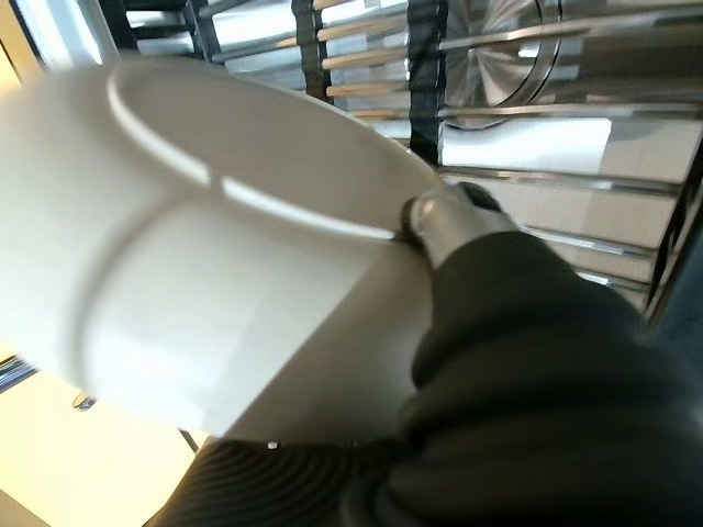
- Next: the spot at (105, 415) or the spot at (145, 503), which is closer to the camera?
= spot at (105, 415)
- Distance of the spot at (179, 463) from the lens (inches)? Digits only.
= 22.7
